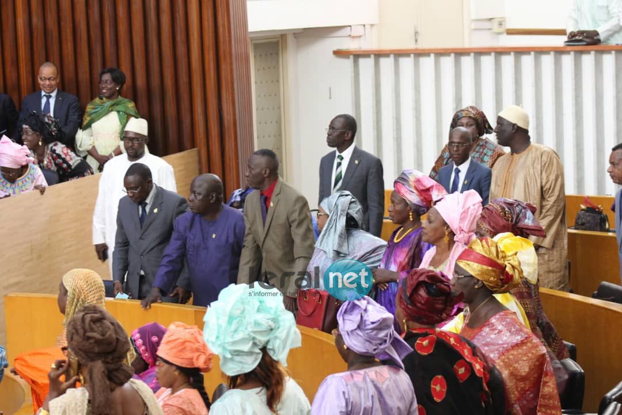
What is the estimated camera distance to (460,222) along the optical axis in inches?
376

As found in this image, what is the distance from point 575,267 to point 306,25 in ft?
29.9

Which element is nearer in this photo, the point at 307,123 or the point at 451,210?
the point at 451,210

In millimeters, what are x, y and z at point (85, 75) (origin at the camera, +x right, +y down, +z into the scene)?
(-2422, -1414, 18422)

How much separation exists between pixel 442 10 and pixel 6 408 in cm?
1501

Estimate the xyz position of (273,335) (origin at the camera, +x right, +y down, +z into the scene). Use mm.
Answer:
(-141, 477, 6418)

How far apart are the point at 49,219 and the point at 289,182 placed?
989 cm

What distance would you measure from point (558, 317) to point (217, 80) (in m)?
7.94

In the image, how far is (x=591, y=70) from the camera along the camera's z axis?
61.4ft

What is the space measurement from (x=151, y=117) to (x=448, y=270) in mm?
9677

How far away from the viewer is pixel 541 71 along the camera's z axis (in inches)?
786

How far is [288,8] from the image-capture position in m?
22.6

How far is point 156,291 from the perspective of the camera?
11.4 meters

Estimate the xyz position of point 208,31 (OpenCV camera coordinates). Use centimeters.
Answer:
(-106, -182, 1783)

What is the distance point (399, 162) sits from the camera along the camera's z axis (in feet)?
75.0

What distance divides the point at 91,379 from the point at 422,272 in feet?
5.34

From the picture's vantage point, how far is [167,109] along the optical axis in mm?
18396

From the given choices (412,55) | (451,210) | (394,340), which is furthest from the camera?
(412,55)

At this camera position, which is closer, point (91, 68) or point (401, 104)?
point (91, 68)

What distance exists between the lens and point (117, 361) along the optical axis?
6.03 meters

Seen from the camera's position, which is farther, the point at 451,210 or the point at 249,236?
the point at 249,236

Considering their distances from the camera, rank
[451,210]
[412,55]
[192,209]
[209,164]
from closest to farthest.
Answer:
[451,210]
[192,209]
[209,164]
[412,55]

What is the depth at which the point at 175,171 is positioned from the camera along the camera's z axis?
17.4 m
